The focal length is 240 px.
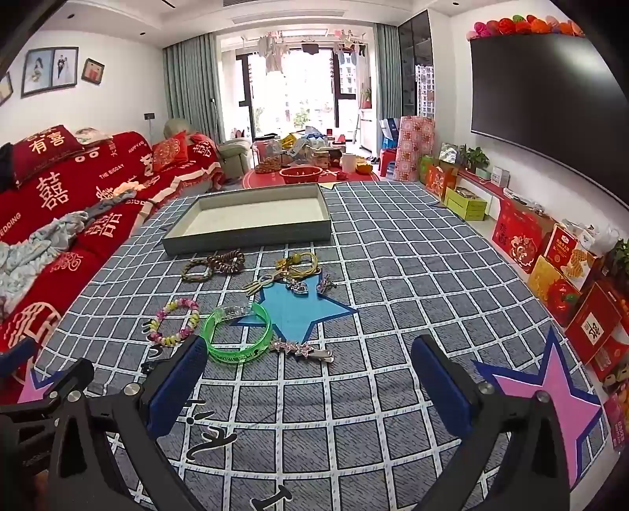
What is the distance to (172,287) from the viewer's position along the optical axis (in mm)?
307

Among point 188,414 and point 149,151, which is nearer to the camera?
point 188,414

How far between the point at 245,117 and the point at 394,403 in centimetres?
502.8

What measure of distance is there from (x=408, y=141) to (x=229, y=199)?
244.1 centimetres

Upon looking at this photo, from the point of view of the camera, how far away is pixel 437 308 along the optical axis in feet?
0.82

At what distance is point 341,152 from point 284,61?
12.070ft

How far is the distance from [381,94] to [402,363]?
3679 millimetres

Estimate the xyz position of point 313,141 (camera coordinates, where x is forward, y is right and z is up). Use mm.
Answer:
(1352, 37, 788)

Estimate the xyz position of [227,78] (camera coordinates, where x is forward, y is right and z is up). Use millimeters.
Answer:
(2927, -1336, 3157)

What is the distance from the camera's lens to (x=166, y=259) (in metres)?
0.37

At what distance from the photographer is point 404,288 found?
0.28 meters

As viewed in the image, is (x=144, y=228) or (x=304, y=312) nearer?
(x=304, y=312)

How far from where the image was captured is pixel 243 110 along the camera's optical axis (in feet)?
12.63

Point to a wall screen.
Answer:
(543, 98)

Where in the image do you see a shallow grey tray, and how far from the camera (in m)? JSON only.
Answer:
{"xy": [251, 238], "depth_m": 0.369}

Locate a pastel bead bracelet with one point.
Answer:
[173,338]

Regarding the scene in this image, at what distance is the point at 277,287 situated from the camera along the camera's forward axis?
0.30 m

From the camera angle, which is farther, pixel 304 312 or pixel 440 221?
pixel 440 221

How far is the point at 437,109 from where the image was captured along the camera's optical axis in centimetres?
197.5

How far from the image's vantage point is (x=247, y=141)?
2.76 m

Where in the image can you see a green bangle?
(236, 355)

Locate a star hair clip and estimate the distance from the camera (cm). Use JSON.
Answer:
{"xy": [302, 350], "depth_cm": 21.3}
